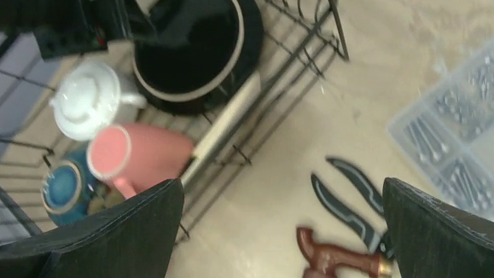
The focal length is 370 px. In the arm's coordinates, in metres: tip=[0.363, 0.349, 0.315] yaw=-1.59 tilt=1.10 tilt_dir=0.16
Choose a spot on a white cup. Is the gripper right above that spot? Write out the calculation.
White cup: pixel (96, 100)
Spot straight below the gripper: (367, 206)
Error right in the image ≈ -0.325 m
Error up in the image ≈ 0.133 m
Image right, in the arm's axes = (cos(yaw), sin(yaw)) = (cos(-1.59), sin(-1.59)) = (-0.019, -1.000)
Image up, in the arm's axes = (-sin(yaw), cos(yaw)) = (1.000, -0.019)
Move = error right × image right + error up × image up = -0.325 × (-0.019, -1.000) + 0.133 × (1.000, -0.019) = (0.139, 0.322) m
Goal = tip + move = (0.363, 0.349) + (0.139, 0.322) = (0.502, 0.671) m
Length of the move = √(0.139² + 0.322²) = 0.351 m
Lined up (within 0.02 m)? 0.351 ≥ 0.02, so no
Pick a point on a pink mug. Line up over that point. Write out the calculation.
Pink mug: pixel (139, 153)
Spot straight below the gripper: (367, 206)
Error right in the image ≈ -0.218 m
Error up in the image ≈ 0.053 m
Image right, in the arm's axes = (cos(yaw), sin(yaw)) = (cos(-1.59), sin(-1.59)) = (-0.019, -1.000)
Image up, in the arm's axes = (-sin(yaw), cos(yaw)) = (1.000, -0.019)
Move = error right × image right + error up × image up = -0.218 × (-0.019, -1.000) + 0.053 × (1.000, -0.019) = (0.057, 0.217) m
Goal = tip + move = (0.363, 0.349) + (0.057, 0.217) = (0.420, 0.566) m
Length of the move = √(0.057² + 0.217²) = 0.224 m
Lined up before the move (within 0.02 m)? 0.224 ≥ 0.02, so no
